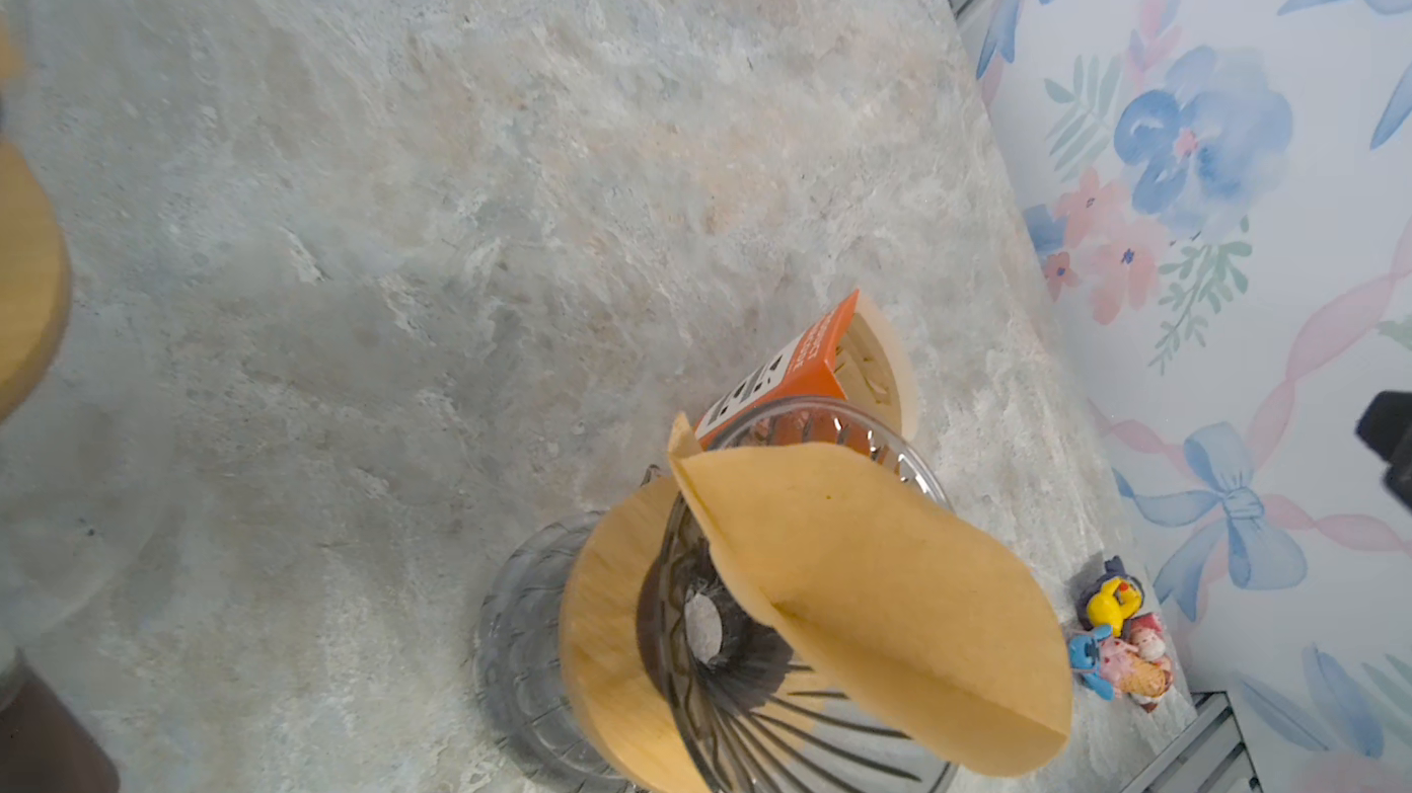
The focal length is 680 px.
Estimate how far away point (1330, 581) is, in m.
0.569
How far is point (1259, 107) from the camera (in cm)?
57.2
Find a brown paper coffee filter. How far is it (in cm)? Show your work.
Pixel: (896, 597)
Endpoints: (822, 669), (931, 502)
Apparent span = √((931 − 822)² + (669 − 502)²) = 199 px
Actual span ≈ 4.2 cm
Distance from the camera = focal length × actual span / apparent span = 680 × 4.2 / 199 = 14.4 cm
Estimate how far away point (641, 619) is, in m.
0.213
